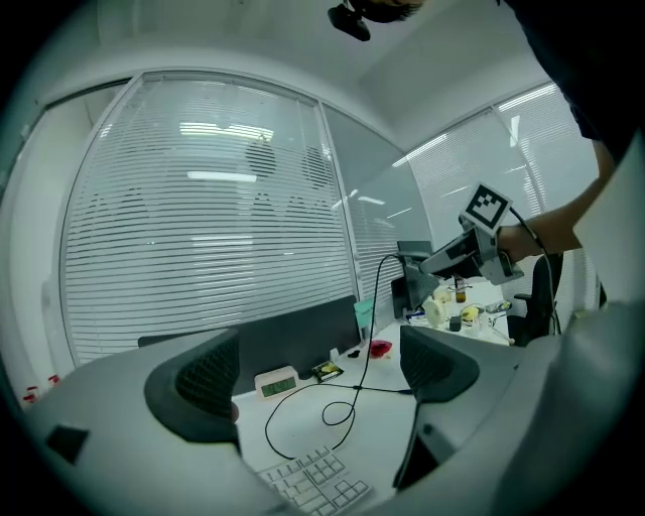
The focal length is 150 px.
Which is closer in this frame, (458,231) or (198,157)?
(198,157)

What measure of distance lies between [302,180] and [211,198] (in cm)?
41.0

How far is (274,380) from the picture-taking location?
382mm

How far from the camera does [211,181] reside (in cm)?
47.3

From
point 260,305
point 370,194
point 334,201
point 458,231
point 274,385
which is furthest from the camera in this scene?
point 458,231

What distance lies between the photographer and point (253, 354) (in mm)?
409

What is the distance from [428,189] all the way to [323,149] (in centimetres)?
121.5

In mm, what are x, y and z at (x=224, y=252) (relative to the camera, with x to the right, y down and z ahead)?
(-338, -19, 468)

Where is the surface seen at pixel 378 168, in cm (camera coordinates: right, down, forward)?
(43.7, -70.2, 105.7)

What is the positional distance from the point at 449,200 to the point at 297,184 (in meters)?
1.451

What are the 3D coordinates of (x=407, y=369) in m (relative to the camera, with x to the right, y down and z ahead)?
(0.062, 0.082, 0.088)

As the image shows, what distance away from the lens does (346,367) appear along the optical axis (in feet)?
1.670

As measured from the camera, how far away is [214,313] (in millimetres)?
413

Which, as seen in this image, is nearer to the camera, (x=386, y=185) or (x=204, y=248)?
(x=204, y=248)

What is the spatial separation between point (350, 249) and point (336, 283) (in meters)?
0.195

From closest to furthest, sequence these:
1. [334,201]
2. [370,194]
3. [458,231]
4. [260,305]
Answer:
[260,305], [334,201], [370,194], [458,231]

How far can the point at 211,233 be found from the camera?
1.490ft

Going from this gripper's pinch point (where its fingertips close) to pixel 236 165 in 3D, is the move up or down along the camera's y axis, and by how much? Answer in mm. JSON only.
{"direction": "up", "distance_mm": 441}

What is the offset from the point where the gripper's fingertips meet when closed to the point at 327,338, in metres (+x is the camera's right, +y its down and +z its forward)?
(0.009, 0.262, 0.446)

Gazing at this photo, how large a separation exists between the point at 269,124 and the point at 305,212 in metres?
0.548

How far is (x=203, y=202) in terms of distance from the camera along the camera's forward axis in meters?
0.451

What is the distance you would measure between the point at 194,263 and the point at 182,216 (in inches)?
6.92

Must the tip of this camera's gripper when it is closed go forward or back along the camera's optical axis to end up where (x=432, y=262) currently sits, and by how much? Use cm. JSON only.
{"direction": "forward", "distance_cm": 10.4}

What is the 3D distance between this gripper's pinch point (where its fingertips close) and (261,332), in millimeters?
427

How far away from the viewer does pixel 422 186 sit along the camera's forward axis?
136.4cm

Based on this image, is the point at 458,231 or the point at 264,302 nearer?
the point at 264,302

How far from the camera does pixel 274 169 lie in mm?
614
